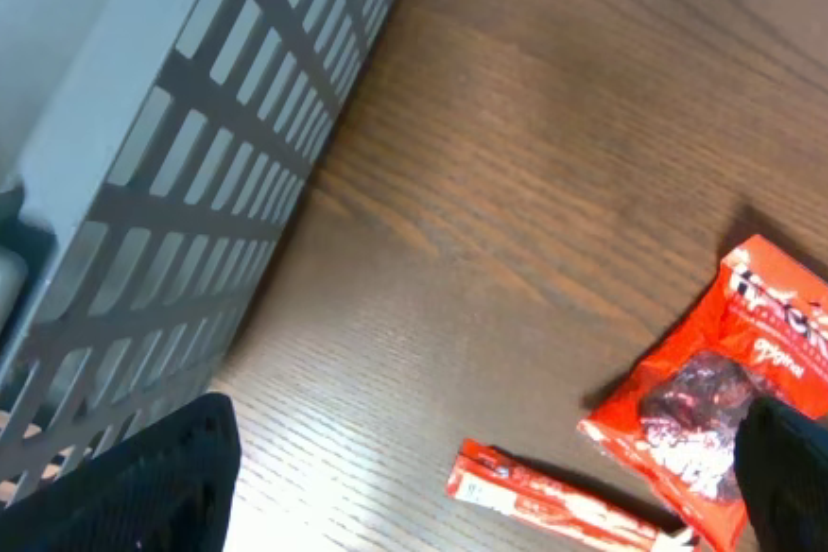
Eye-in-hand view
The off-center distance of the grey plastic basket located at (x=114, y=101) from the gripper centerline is 71 millimetres left.
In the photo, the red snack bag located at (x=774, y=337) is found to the right of the gripper.
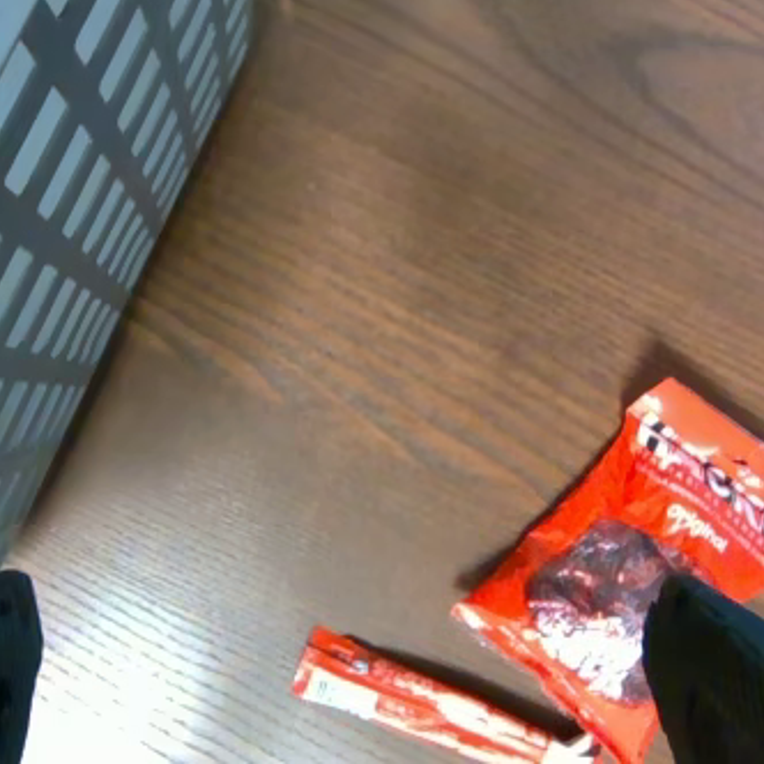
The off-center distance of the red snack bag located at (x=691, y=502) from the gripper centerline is 165 millimetres right.
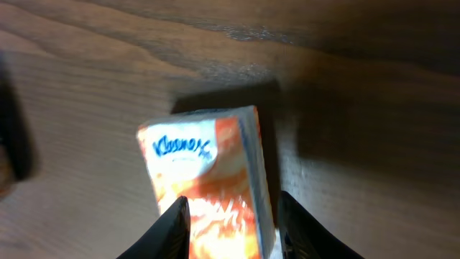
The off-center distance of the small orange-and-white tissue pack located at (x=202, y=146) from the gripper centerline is 10 millimetres left.
